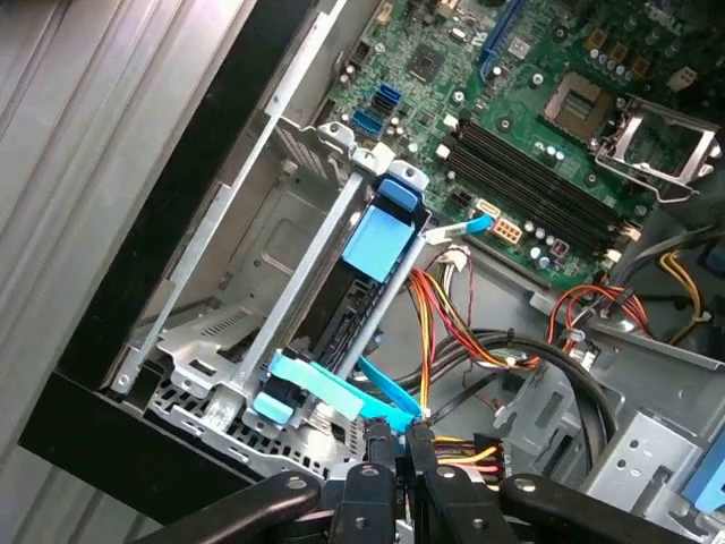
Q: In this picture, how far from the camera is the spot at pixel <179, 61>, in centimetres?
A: 34.0
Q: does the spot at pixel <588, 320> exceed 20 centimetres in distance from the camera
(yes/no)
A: yes
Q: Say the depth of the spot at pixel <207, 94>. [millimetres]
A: 170
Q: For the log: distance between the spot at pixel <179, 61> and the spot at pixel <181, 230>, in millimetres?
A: 232
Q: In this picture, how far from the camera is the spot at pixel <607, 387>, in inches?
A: 10.7
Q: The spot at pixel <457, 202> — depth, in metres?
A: 0.326
